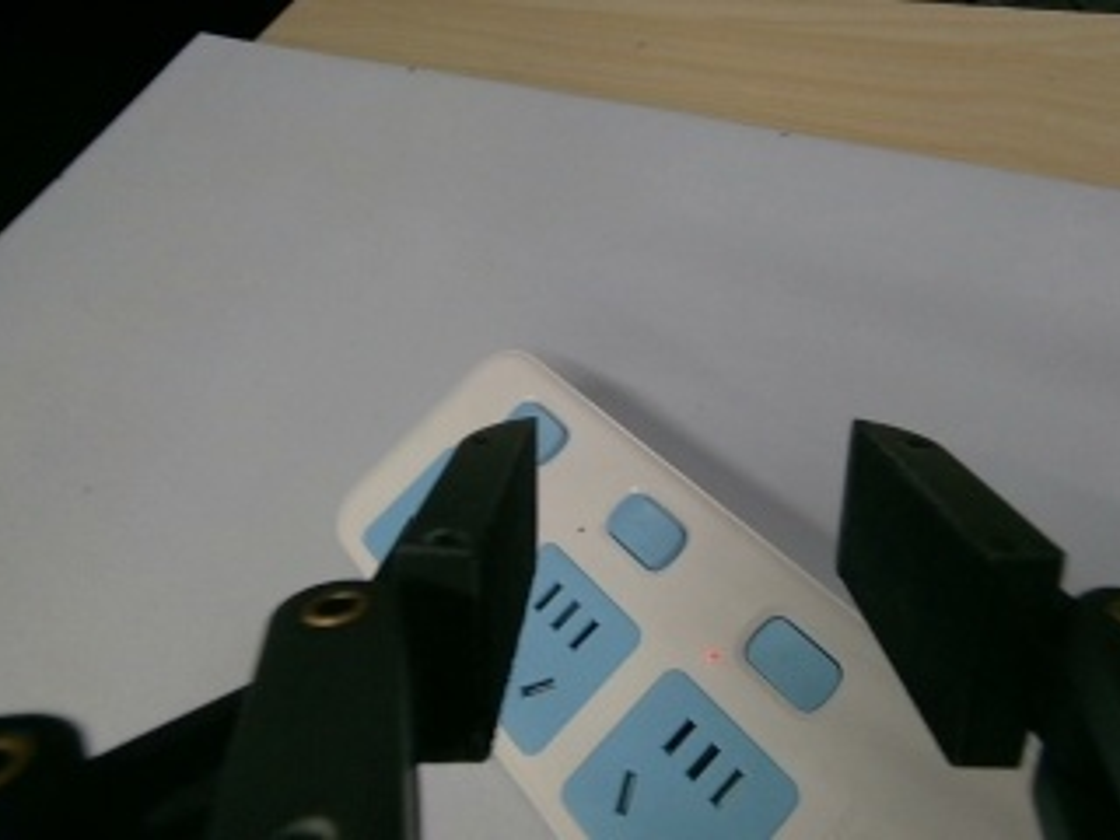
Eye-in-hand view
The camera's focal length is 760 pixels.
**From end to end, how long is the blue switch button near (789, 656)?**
1.8 centimetres.

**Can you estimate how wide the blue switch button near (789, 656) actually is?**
1.1 centimetres.

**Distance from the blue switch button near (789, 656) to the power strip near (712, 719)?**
1.9 centimetres.

